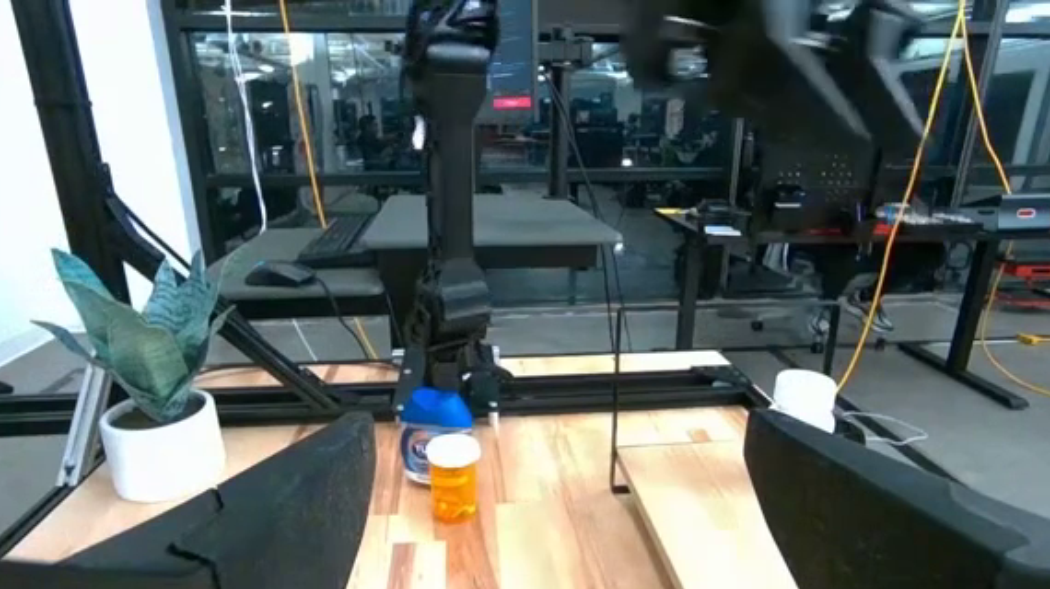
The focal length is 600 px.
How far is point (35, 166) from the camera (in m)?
2.50
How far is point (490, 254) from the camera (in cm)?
105.8
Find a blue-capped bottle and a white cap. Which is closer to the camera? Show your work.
Blue-capped bottle: at (437, 415), depth ≈ 56.9 cm
White cap: at (454, 450), depth ≈ 51.4 cm
Depths: 51.4 < 56.9
Closer: white cap
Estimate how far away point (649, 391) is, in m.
0.75
